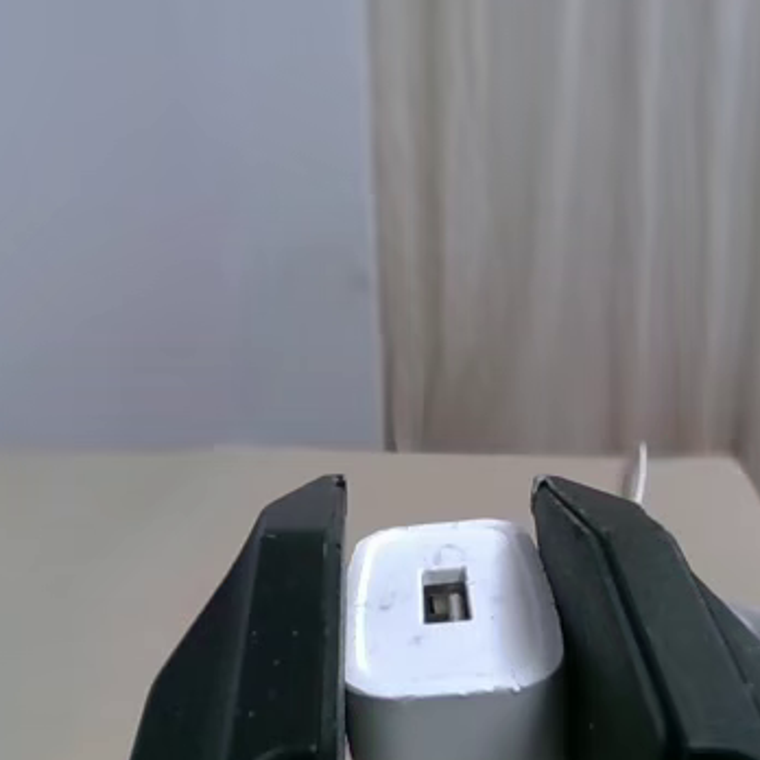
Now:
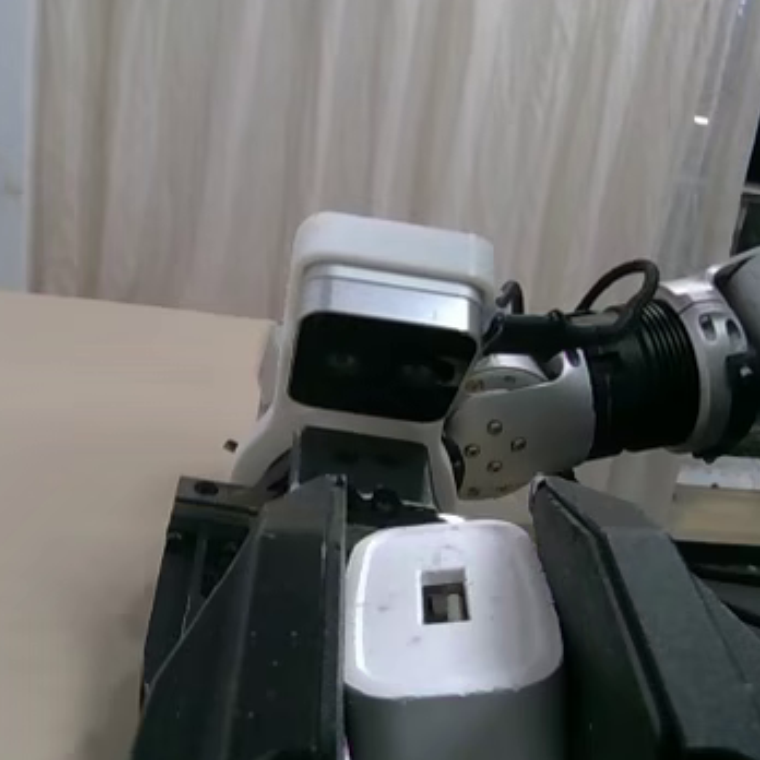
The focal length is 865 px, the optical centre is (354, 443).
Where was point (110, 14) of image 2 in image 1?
[432, 111]
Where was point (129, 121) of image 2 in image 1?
[459, 204]
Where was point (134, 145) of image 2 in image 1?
[465, 225]
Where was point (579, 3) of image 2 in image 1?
out of view
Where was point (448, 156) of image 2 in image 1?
out of view
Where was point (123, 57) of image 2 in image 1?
[448, 148]
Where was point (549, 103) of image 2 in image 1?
out of view
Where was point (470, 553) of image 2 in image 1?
on the gripper
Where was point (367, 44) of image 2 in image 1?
[689, 84]
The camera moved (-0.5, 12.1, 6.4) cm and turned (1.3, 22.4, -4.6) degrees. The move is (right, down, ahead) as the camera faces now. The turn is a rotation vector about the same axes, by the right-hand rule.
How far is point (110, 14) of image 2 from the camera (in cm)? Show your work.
In image 1: (432, 111)
Lens distortion: too large to triangulate
Depth ≈ 120.3 cm
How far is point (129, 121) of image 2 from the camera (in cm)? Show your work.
In image 1: (459, 204)
Lens distortion: small
Without the rotation = (459, 204) rotated by (-1.3, -22.4, 4.6) degrees = (134, 215)
Disparity in y = 215 − 121 = 94 px
Pixels from centre = 215 − 443 = -228 px
Depth = (focal length × move down − pixels from centre × move ahead) ÷ disparity = (865 × 12.1 − (-228) × 6.4) ÷ 94 = (10466.5 − (-1459.2)) ÷ 94 = 11925.7 ÷ 94 = 126.9 cm
